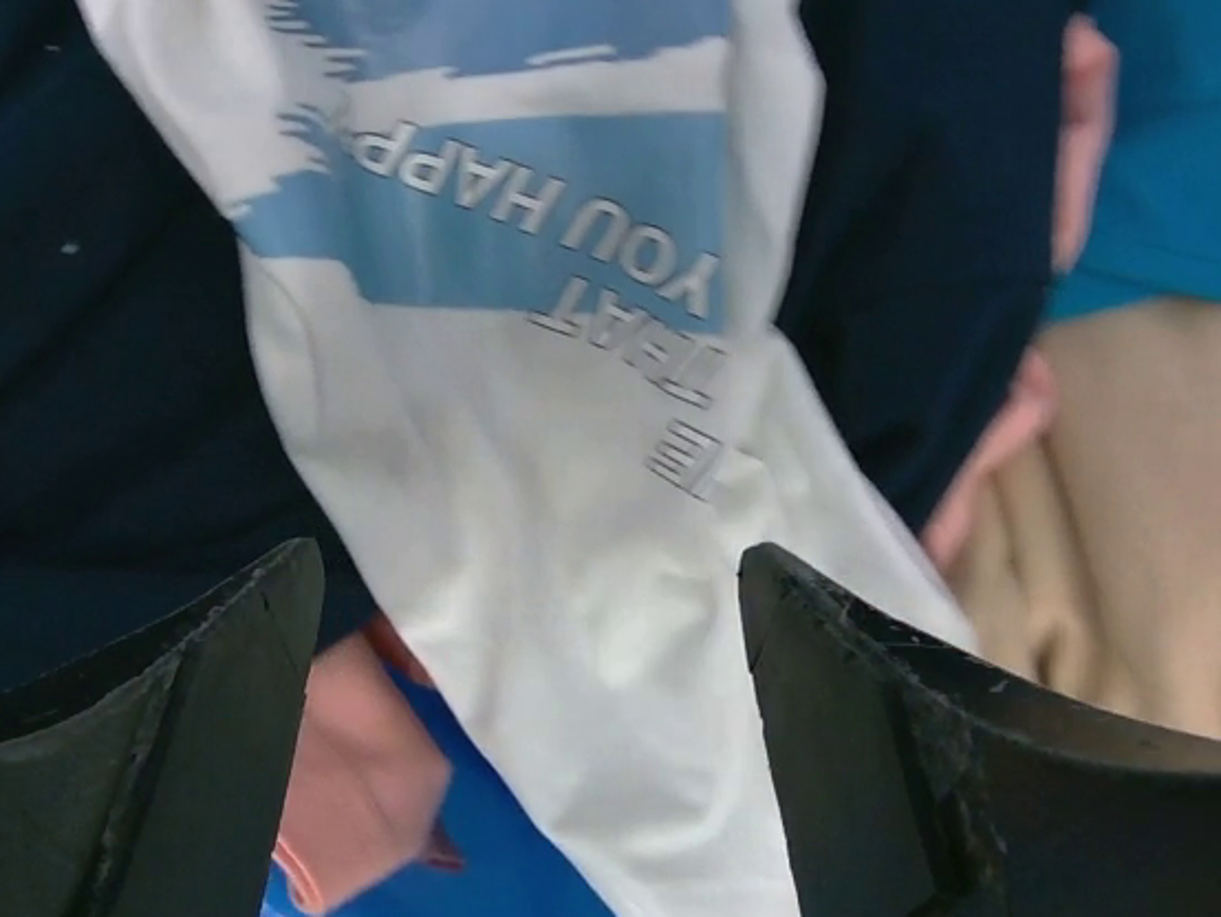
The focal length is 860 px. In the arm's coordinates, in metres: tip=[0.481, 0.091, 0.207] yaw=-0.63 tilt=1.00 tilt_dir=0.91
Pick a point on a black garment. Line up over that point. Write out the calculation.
Black garment: at (920, 278)
Spot straight below the gripper: (524, 565)
Gap right in the image ≈ 0.077 m
Gap up in the image ≈ 0.056 m
Image right, in the arm's axes = (cos(yaw), sin(yaw)) = (cos(-0.63), sin(-0.63)) = (0.808, -0.589)
Image up, in the arm's axes = (-sin(yaw), cos(yaw)) = (0.589, 0.808)
Move = gap right × image right + gap up × image up = 0.077 × (0.808, -0.589) + 0.056 × (0.589, 0.808) = (0.095, 0.000) m
Goal = tip + move = (0.481, 0.091) + (0.095, 0.000) = (0.576, 0.091) m
Length of the move = √(0.095² + 0.000²) = 0.095 m
Already lined up (within 0.02 m)? 0.095 ≥ 0.02, so no
